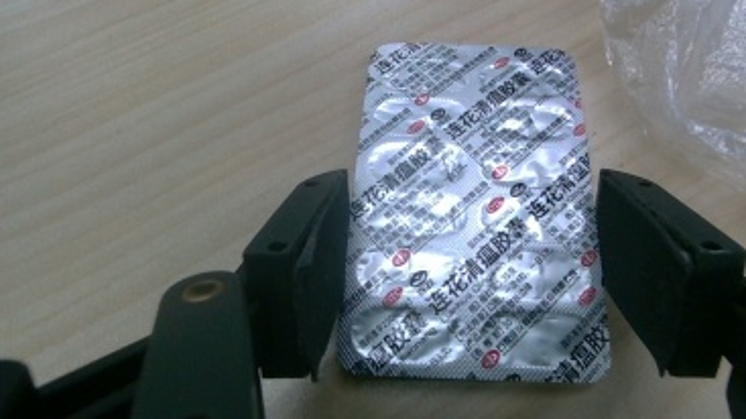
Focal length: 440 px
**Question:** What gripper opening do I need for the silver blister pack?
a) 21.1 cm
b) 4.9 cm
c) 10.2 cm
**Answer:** b

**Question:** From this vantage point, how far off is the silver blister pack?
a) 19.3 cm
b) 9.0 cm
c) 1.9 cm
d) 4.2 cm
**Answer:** b

